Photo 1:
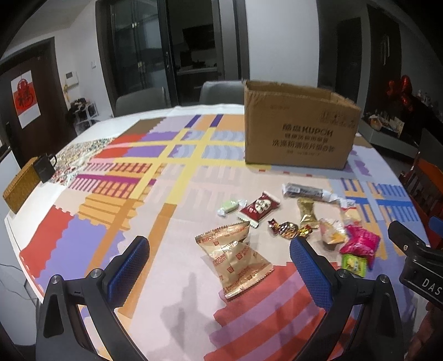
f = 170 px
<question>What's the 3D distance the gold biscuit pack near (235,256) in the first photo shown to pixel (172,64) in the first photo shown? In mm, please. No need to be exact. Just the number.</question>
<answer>1722</answer>
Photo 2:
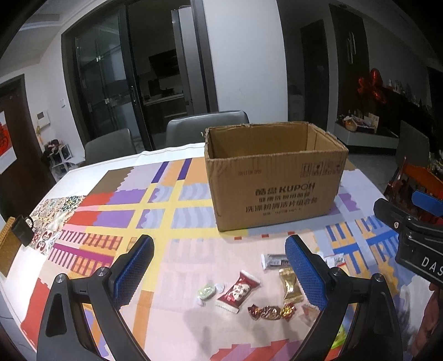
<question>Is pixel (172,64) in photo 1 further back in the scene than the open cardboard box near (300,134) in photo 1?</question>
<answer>Yes</answer>
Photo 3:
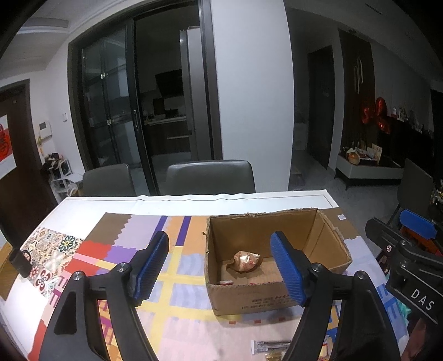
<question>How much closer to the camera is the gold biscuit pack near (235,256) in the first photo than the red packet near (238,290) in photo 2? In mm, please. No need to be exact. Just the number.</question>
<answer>30</answer>
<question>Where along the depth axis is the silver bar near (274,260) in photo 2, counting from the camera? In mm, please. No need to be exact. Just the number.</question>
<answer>232</answer>
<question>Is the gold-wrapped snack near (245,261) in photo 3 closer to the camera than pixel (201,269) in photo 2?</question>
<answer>No</answer>
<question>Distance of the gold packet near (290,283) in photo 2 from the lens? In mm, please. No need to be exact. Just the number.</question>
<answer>201</answer>
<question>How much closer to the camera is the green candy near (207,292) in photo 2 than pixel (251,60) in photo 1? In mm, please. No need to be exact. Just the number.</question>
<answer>855</answer>
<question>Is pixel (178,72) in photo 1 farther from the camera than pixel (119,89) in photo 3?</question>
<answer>Yes</answer>
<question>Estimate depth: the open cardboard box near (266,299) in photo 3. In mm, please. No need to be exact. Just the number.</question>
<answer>221</answer>
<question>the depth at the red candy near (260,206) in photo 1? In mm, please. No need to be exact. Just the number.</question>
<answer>239</answer>
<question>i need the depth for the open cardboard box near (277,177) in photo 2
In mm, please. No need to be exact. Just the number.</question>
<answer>236</answer>
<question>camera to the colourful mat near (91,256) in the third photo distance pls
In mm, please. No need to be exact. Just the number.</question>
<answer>399</answer>
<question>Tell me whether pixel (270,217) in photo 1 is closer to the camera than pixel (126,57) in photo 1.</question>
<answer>Yes</answer>
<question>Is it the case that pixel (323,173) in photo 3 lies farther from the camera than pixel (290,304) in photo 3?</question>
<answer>Yes</answer>
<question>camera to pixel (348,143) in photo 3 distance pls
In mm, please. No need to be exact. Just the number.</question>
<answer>1879</answer>
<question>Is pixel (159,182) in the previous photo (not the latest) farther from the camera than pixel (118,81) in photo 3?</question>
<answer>No</answer>
